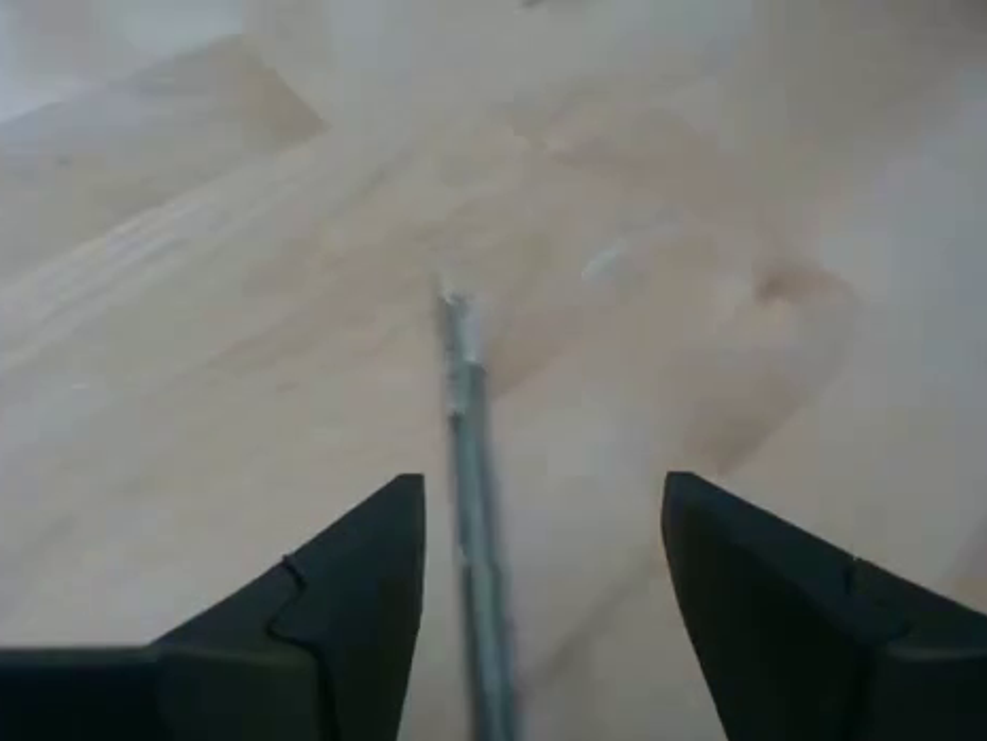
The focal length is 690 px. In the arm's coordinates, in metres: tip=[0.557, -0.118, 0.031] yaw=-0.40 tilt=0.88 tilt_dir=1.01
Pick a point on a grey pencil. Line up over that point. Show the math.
Grey pencil: at (470, 478)
Where the gripper would land: (504, 563)
Gap right in the picture ≈ -0.007 m
Gap up in the picture ≈ 0.018 m
Picture right, in the arm's axes = (cos(yaw), sin(yaw)) = (cos(-0.40), sin(-0.40)) = (0.921, -0.389)
Picture up, in the arm's axes = (-sin(yaw), cos(yaw)) = (0.389, 0.921)
Move = gap right * picture right + gap up * picture up = -0.007 * (0.921, -0.389) + 0.018 * (0.389, 0.921) = (0.001, 0.019) m
Target = tip + move = (0.557, -0.118) + (0.001, 0.019) = (0.558, -0.099) m
Length of the move = sqrt(0.001^2 + 0.019^2) = 0.019 m
Lined up before the move (within 0.02 m)? 0.019 < 0.02, so yes
